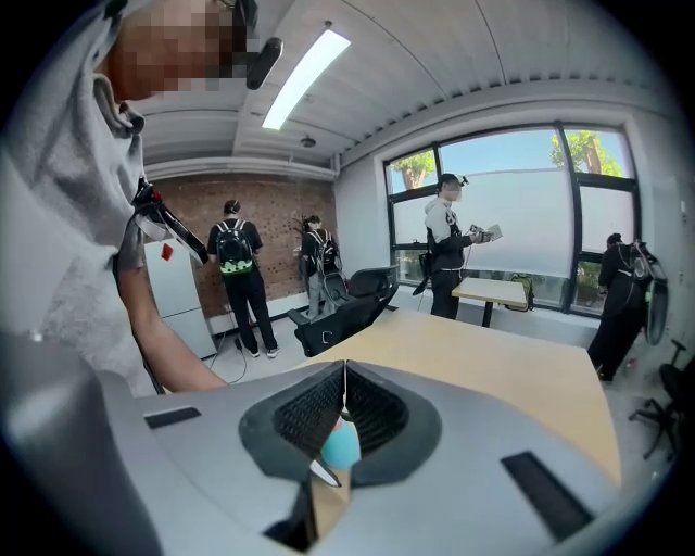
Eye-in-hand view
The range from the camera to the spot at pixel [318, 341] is 125.4 centimeters.
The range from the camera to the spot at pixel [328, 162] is 293.7 centimeters.
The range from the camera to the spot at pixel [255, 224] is 240.6 centimeters.
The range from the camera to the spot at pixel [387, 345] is 65.0 centimeters.
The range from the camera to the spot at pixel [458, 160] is 172.0 centimeters.
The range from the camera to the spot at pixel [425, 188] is 214.8 centimeters.
